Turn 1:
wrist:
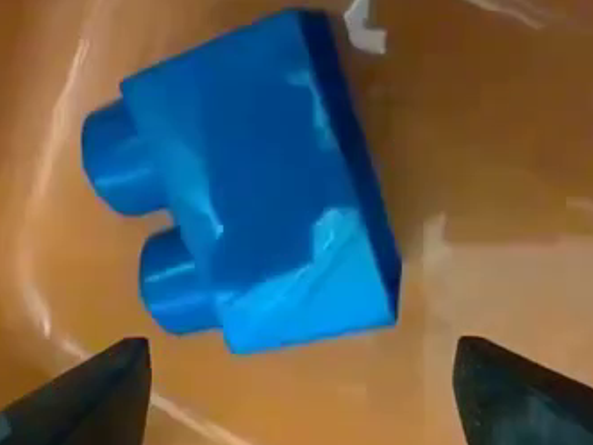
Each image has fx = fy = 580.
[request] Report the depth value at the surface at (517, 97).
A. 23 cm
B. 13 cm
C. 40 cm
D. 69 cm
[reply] B
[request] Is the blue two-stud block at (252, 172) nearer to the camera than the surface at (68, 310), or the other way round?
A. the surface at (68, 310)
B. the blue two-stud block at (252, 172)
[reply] B
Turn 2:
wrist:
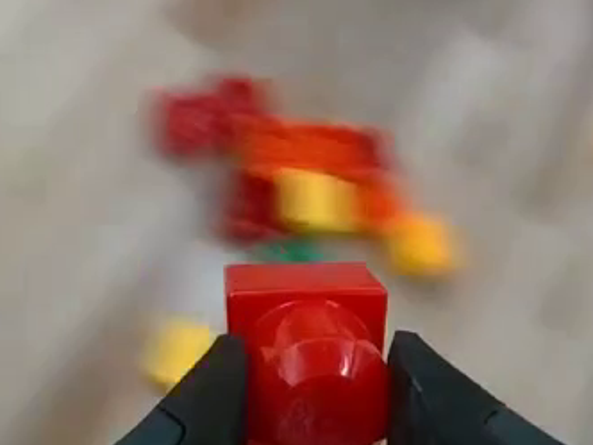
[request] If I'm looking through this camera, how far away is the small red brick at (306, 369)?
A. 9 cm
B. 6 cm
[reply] A
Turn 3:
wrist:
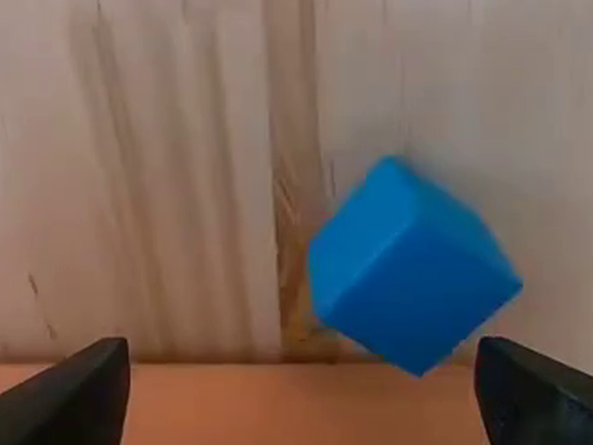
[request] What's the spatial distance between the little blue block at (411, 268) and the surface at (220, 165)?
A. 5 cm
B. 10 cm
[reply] A
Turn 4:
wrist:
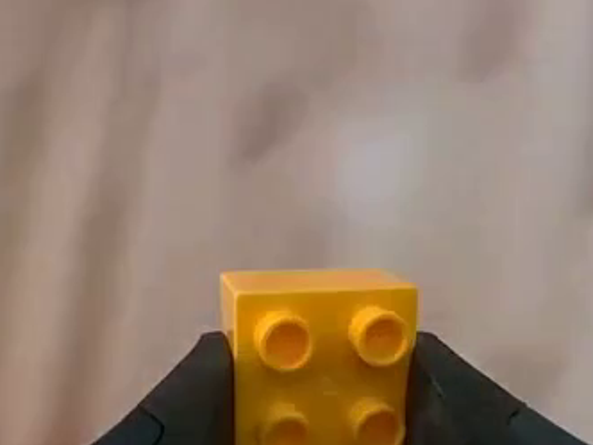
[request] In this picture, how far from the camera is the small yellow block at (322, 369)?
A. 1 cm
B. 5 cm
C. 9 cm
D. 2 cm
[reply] C
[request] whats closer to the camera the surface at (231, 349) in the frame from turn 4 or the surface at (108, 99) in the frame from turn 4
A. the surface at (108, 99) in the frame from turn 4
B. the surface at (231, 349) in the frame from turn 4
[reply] B
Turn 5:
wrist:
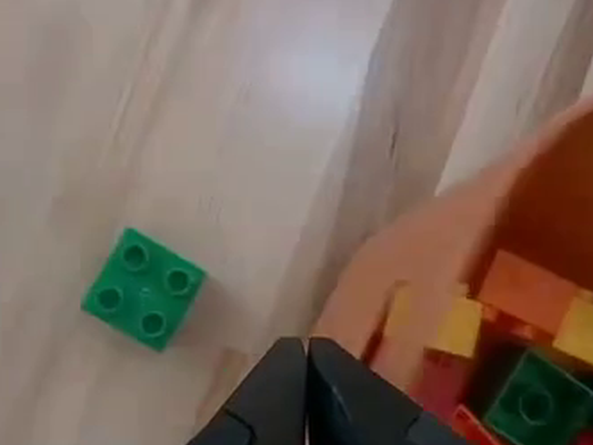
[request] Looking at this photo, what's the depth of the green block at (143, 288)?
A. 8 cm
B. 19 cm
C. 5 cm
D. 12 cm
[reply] B
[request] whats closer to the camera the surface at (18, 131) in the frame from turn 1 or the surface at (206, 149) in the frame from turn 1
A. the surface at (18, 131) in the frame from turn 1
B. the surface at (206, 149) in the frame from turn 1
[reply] B
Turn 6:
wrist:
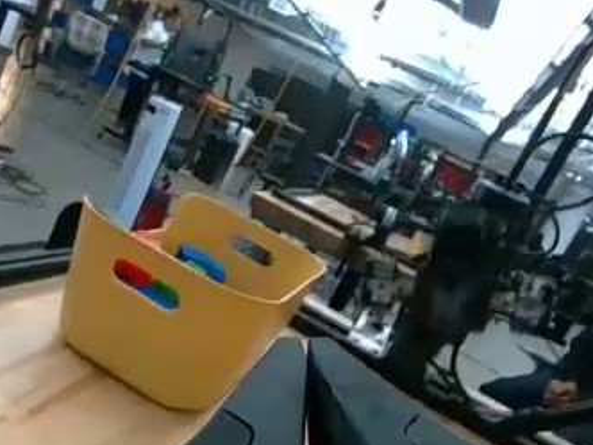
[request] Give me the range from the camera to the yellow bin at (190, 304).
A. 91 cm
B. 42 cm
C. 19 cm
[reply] B
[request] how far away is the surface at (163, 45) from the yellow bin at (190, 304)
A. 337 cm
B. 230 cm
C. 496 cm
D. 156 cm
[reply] C
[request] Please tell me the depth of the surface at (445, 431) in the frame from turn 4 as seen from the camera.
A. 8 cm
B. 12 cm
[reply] A
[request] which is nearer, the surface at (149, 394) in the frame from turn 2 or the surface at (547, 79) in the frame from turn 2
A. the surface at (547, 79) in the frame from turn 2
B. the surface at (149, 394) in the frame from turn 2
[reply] B
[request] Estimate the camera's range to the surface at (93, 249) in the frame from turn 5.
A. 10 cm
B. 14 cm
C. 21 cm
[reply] C
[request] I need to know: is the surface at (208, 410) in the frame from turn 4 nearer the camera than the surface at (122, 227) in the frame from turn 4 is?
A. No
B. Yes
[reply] B
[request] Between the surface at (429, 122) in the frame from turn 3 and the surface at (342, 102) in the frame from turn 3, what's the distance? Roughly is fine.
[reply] 2 cm
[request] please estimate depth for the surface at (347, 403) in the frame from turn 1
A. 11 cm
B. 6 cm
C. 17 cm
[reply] C
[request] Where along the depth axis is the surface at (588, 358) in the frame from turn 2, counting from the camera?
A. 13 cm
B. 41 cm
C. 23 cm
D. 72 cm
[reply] B
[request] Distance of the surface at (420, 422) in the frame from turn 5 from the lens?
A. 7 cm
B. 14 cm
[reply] A
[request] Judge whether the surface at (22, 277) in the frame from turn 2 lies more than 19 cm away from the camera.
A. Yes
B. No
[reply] A
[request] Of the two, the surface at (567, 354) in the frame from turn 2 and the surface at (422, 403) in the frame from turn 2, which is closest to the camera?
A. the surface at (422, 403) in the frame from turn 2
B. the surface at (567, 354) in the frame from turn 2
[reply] A
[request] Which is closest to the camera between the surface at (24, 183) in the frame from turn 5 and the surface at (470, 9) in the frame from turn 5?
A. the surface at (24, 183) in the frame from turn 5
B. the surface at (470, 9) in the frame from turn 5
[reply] A
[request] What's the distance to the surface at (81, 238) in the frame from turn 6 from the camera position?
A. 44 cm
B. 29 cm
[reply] A
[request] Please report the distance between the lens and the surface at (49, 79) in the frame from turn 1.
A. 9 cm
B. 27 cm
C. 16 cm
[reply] C
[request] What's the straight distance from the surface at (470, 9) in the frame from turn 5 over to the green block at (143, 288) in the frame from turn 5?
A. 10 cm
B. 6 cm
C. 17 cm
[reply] C
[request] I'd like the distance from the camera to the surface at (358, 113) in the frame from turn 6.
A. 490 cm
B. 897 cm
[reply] A
